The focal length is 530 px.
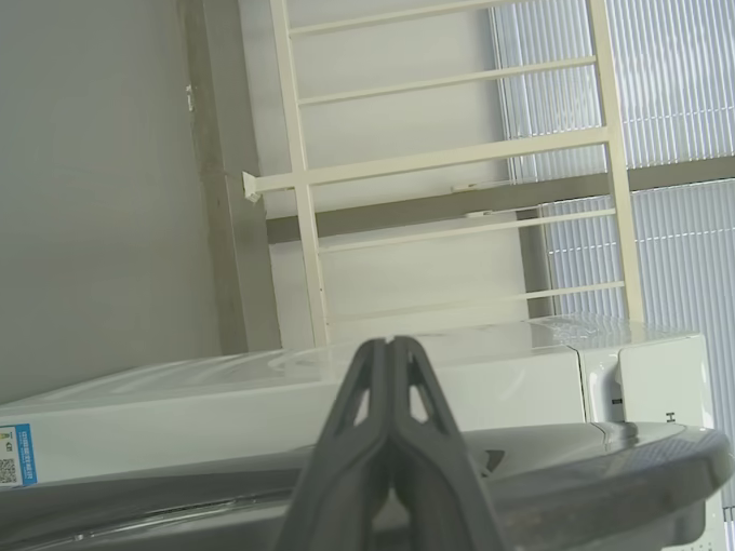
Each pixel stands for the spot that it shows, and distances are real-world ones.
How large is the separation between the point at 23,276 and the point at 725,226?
1349 millimetres

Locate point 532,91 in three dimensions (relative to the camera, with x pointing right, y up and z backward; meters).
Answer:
(0.373, 0.419, -1.165)

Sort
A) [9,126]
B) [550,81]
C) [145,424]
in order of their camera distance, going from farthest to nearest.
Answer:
1. [550,81]
2. [9,126]
3. [145,424]

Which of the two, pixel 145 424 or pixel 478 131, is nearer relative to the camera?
pixel 145 424

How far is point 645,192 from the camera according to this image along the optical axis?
117.1cm

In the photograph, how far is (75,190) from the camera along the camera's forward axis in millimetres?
832

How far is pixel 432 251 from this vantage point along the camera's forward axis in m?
1.207

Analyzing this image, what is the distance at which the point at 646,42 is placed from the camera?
1136mm

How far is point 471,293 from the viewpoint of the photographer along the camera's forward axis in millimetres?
1197

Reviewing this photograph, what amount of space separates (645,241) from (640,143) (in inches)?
8.90

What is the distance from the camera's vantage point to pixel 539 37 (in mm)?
1160

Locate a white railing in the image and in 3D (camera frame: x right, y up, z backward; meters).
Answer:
[449,98], at (0.187, 0.408, -1.198)

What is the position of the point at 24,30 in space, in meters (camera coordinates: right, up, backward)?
(-0.497, 0.355, -0.767)

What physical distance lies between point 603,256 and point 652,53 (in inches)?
18.92

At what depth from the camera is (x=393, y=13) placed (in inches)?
47.73

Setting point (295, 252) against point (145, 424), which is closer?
point (145, 424)

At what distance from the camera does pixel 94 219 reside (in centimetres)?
86.4

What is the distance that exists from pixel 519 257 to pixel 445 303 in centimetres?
19.7
